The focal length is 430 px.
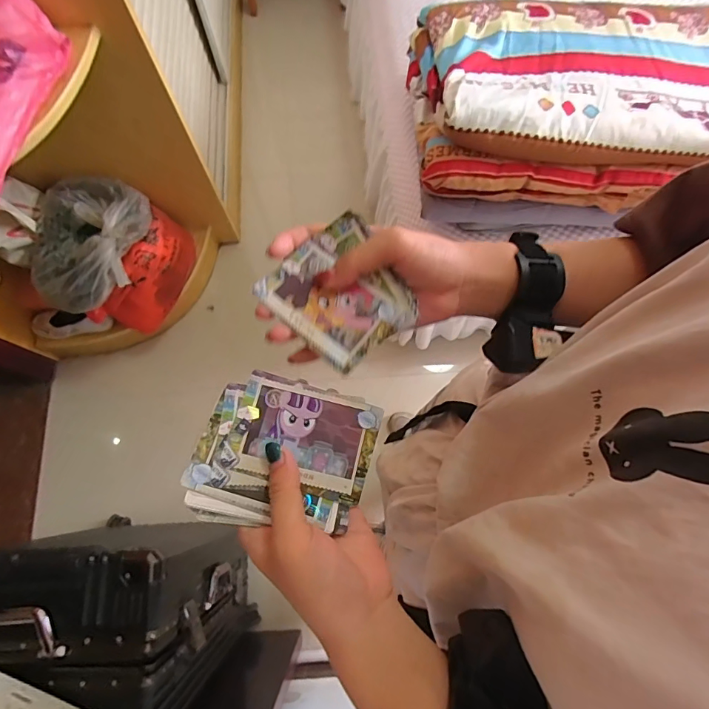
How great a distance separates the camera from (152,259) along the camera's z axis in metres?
1.092

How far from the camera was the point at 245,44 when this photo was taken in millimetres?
1527

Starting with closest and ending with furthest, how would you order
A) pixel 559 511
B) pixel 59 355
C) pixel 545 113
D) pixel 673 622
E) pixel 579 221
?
pixel 673 622
pixel 559 511
pixel 545 113
pixel 579 221
pixel 59 355

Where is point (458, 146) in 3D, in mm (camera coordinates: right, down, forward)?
(191, -382, 794)

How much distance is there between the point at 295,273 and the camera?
29.7 centimetres

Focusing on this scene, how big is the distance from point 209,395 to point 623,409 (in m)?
1.354

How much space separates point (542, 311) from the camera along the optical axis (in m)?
0.315

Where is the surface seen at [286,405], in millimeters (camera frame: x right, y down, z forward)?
(-42, 32, 268)

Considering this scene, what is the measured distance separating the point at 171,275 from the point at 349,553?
3.602ft

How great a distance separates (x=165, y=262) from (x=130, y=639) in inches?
33.51

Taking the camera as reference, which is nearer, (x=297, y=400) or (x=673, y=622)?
(x=673, y=622)

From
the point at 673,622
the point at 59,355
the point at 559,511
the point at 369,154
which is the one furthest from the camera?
the point at 369,154

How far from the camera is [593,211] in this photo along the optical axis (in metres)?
0.950

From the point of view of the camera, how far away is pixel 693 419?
180 millimetres

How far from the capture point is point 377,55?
1.258 m

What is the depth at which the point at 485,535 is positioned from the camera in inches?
10.16

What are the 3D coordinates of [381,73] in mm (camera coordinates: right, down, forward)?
(75, -779, 1201)

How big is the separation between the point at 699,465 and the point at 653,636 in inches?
2.64

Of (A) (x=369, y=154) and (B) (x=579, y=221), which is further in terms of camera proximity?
(A) (x=369, y=154)

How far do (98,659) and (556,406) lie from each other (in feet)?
2.287

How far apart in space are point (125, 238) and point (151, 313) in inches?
8.42

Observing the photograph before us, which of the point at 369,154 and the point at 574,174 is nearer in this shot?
the point at 574,174

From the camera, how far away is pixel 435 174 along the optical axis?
0.820 metres
